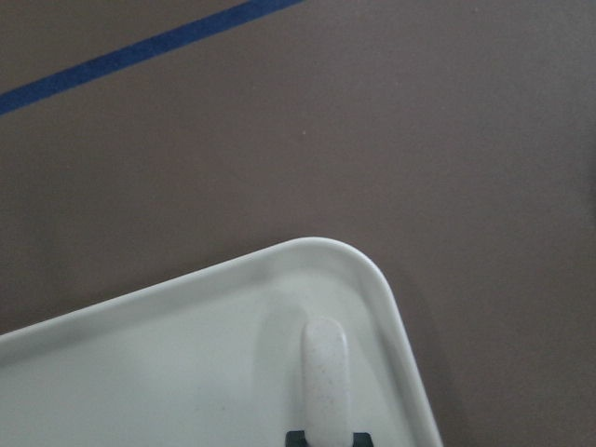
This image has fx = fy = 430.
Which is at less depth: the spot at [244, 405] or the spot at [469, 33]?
the spot at [244, 405]
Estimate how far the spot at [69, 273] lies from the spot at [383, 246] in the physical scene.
about 137 millimeters
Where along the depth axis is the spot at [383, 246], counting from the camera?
about 189 millimeters
